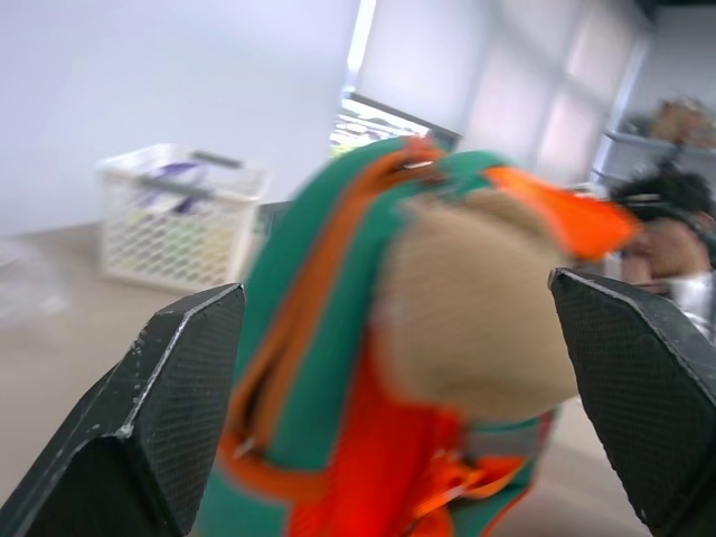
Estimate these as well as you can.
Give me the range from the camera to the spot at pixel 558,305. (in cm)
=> roughly 10.0 centimetres
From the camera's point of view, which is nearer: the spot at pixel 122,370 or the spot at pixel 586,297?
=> the spot at pixel 122,370
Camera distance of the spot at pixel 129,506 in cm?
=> roughly 5.9 centimetres
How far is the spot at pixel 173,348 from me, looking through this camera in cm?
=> roughly 6.7 centimetres
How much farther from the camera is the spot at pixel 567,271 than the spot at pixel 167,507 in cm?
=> roughly 3.5 centimetres
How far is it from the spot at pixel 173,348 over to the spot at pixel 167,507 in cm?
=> roughly 2.3 centimetres
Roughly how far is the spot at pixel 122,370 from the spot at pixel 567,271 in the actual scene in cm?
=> roughly 8.9 centimetres
